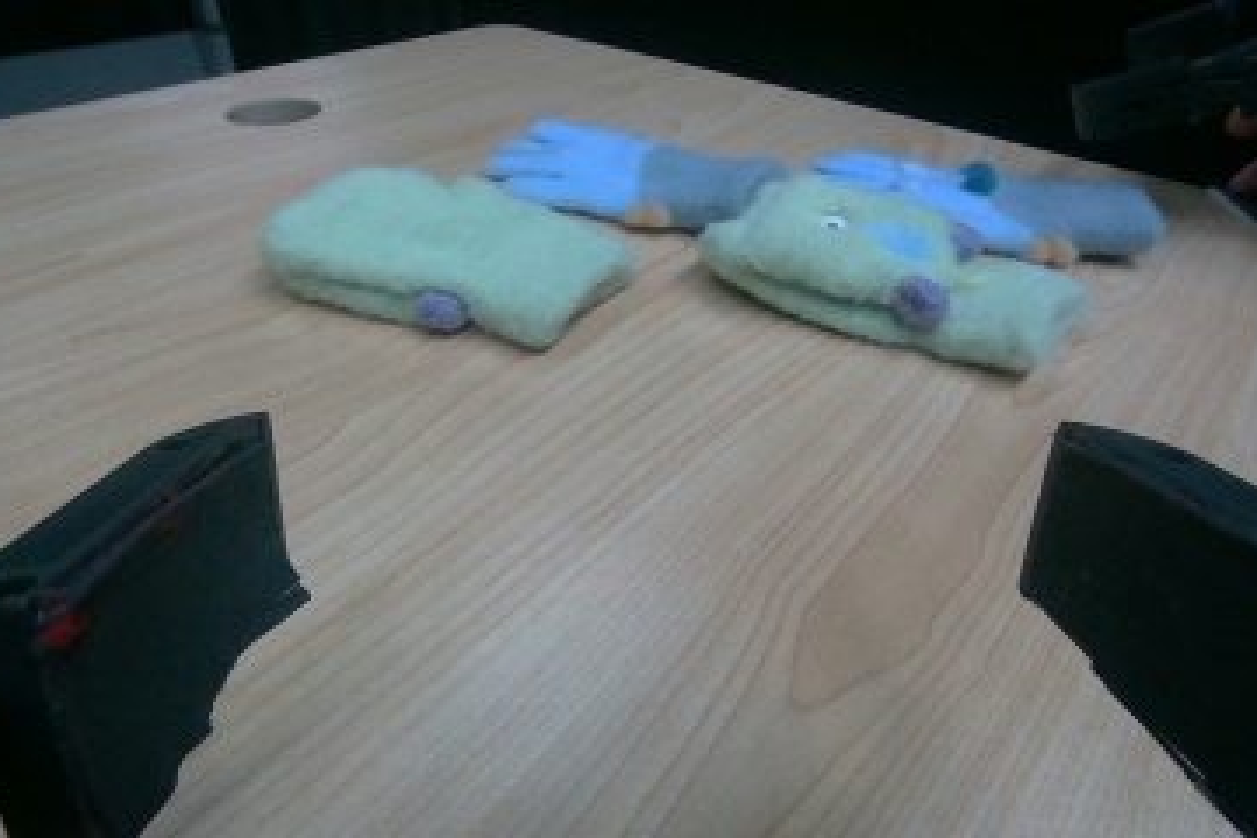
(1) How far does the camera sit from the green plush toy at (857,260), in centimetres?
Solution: ~23.7 cm
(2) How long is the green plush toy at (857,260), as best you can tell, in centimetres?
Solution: ~11.3 cm
